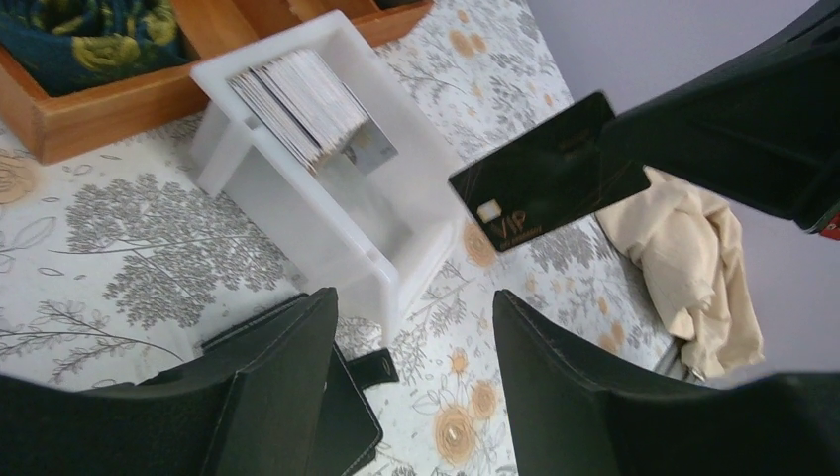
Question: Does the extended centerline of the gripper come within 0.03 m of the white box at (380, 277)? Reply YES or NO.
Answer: NO.

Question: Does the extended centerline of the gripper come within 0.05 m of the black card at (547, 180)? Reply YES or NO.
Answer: NO.

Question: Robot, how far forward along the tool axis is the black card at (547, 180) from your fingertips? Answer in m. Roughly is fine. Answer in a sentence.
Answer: The forward offset of the black card at (547, 180) from the gripper's fingertips along the tool axis is 0.08 m.

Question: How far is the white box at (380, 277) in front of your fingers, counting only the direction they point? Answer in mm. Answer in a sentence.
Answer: Counting only the direction the gripper points, the white box at (380, 277) is ahead of the jaw tips by 50 mm.

